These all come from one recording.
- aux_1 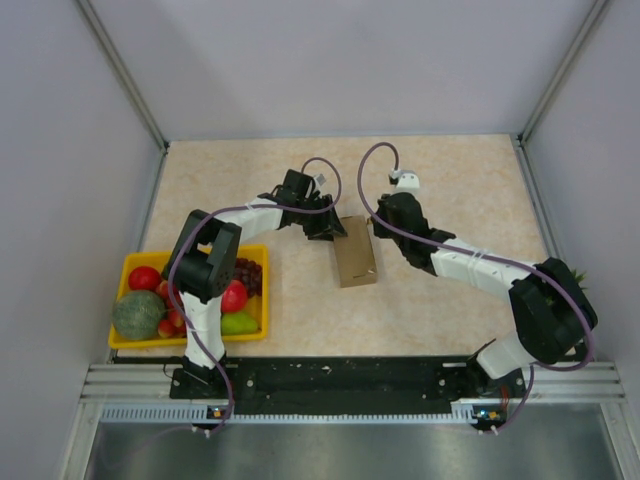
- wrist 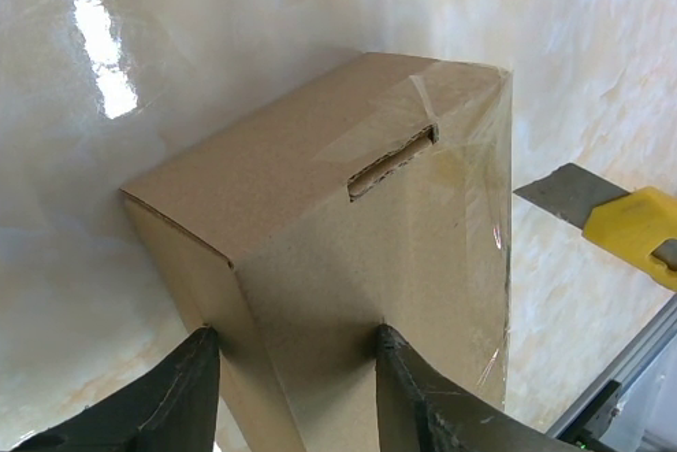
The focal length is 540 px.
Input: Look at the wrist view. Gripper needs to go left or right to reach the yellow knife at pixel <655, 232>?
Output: Right.
